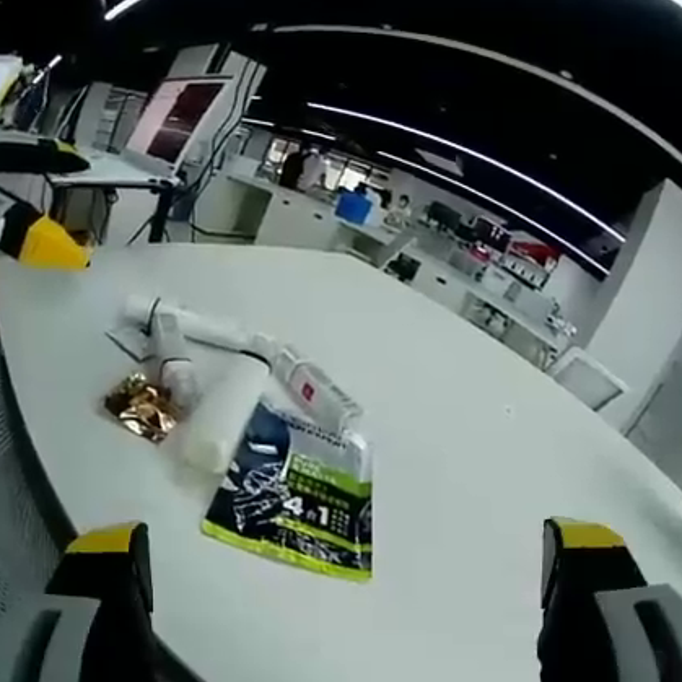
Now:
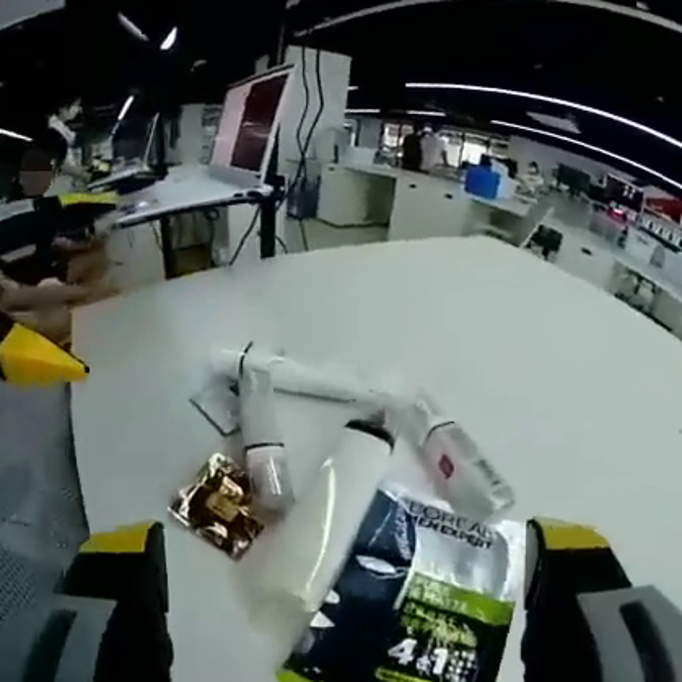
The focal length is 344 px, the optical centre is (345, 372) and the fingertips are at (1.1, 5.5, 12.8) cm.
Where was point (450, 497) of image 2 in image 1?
[311, 413]
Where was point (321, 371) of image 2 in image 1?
[216, 325]
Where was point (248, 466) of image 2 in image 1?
[163, 377]
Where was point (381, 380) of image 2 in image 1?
[259, 334]
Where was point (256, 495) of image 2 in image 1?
[171, 397]
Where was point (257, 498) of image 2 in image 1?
[172, 399]
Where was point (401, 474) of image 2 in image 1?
[273, 396]
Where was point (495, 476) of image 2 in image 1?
[345, 395]
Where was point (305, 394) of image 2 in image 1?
[200, 341]
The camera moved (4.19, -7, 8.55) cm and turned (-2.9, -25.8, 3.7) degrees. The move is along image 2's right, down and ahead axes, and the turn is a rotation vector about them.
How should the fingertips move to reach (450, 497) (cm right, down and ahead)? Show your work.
Match in image 1: (311, 413)
Lens distortion: too large to triangulate
Depth ≈ 23.0 cm
Right of the camera ≈ 7.6 cm
Down from the camera ≈ 9.0 cm
From the fingertips = (right, down, depth) − fingertips = (7.6, 9.0, 23.0) − (1.1, 5.5, 12.8) = (6.5, 3.5, 10.2) cm
Between the fingers? no
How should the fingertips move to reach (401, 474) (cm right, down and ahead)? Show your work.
Match in image 1: (273, 396)
Lens distortion: small
Without the rotation = (273, 396) rotated by (2.9, 25.8, -3.7) degrees = (432, 378)
Parallax in y = 378 − 474 = -96 px
Pixels from centre = 378 − 372 = 6 px
Depth = (focal length × move down − pixels from centre × move ahead) / parallax = (344 × (-7) − 6 × 8.55) / (-96) = (-2408 − 51.3) / (-96) = -2459.3 / (-96) = 25.6 cm
Right of the camera ≈ 4.3 cm
Down from the camera ≈ 7.9 cm
From the fingertips = (right, down, depth) − fingertips = (4.3, 7.9, 25.6) − (1.1, 5.5, 12.8) = (3.2, 2.4, 12.8) cm
Between the fingers? no
